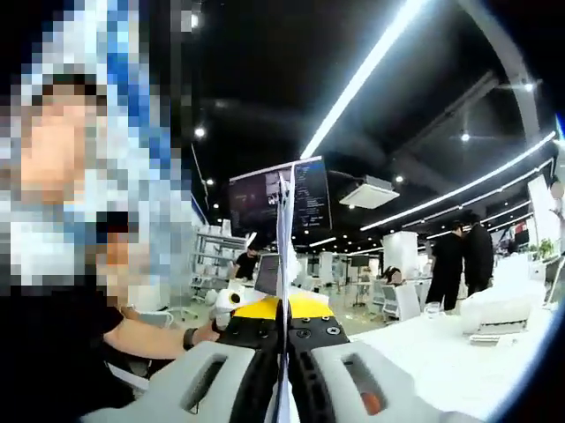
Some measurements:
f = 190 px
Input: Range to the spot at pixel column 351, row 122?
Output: 216.5 cm or so.
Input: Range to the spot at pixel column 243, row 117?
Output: 223.6 cm or so.
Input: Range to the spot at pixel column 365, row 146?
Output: 253.0 cm or so.
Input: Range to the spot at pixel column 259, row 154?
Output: 293.7 cm or so.
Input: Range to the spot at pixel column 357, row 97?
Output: 177.2 cm or so.
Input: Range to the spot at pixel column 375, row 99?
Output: 172.9 cm or so.
